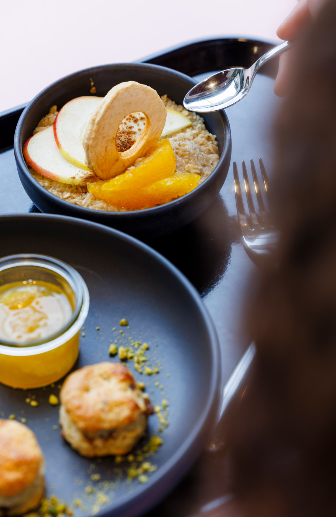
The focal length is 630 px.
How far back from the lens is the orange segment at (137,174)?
It's about 42.5 centimeters away.

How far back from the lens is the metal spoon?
It's about 49.9 centimeters away.

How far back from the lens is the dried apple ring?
It's about 41.8 centimeters away.

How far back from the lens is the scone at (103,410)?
It's about 31.5 centimeters away.

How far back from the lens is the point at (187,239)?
It's about 44.1 centimeters away.

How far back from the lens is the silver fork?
It's about 43.7 centimeters away.

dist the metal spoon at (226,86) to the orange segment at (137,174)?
Just about 12.8 centimeters.

